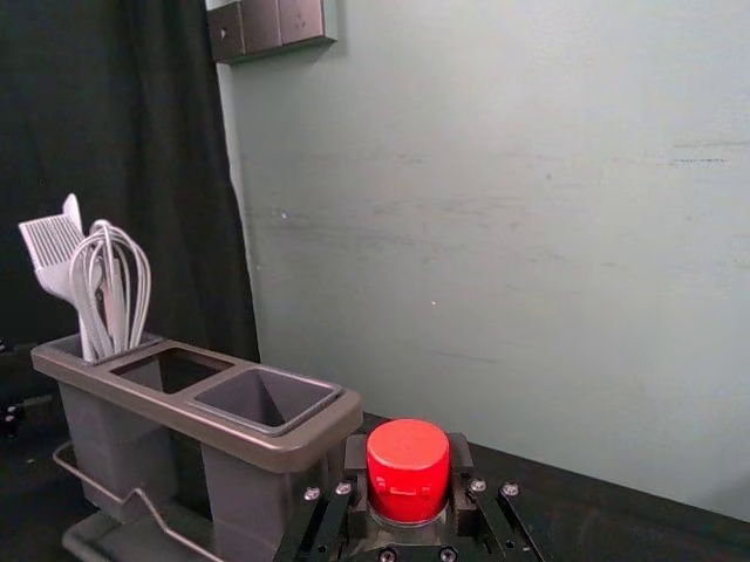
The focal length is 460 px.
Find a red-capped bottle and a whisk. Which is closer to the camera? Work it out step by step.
Red-capped bottle: at (409, 472), depth ≈ 13.4 cm
Whisk: at (118, 287), depth ≈ 31.9 cm
Compare the depths: 13.4 < 31.9
Closer: red-capped bottle
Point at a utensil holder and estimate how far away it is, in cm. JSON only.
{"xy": [306, 450], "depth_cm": 19.5}
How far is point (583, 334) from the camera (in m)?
0.66
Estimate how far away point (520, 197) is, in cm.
65.9
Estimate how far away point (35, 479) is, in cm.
42.2
